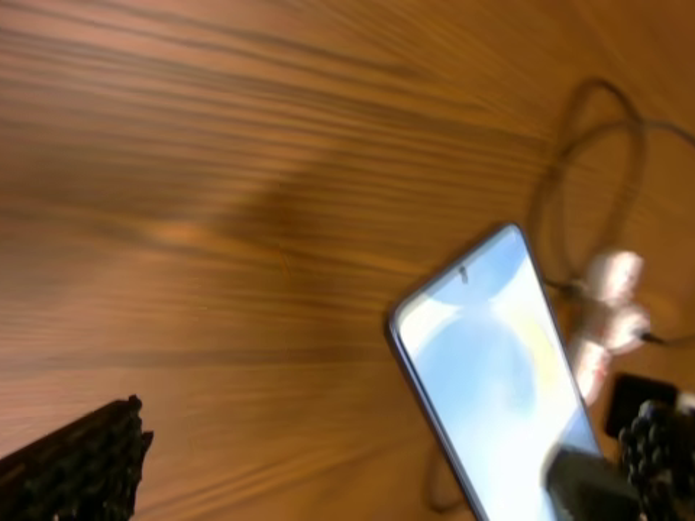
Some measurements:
Q: What is the depth value of the point at (159, 308)? [cm] Digits only.
A: 25.3
Q: What is the depth value of the point at (401, 450)? [cm] Digits only.
A: 42.7
Q: What is the depth value of the point at (23, 280)? [cm] Digits only.
A: 21.3
Q: What is the depth value of the point at (275, 290)? [cm] Digits only.
A: 28.9
